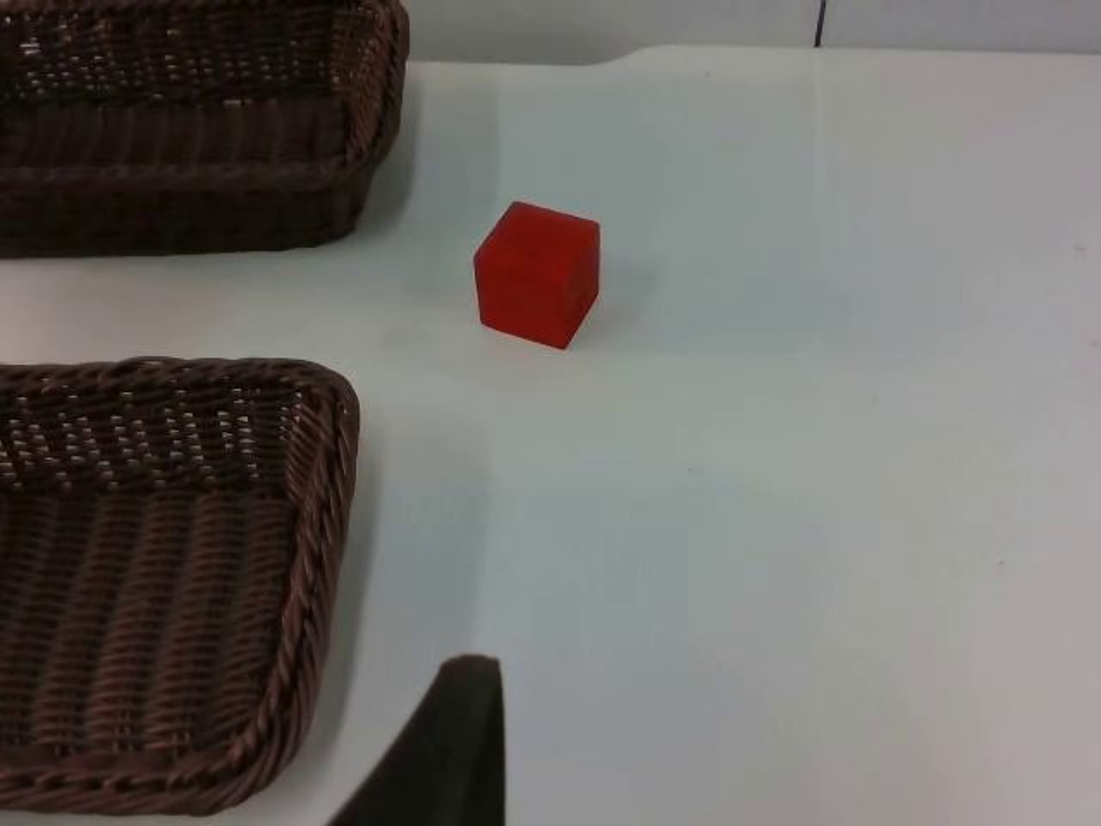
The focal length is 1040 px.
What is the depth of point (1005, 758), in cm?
39.2
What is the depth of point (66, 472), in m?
0.475
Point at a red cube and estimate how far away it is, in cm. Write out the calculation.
Pixel: (537, 265)
Edge pixels: (519, 335), (553, 213)
Size in pixels = √((553 - 519)² + (335 - 213)²) = 127 px
Physical size ≈ 6.5 cm
Depth = focal length × physical size / size in pixels = 1040 × 6.5 / 127 = 53.2 cm
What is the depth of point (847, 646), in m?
0.424
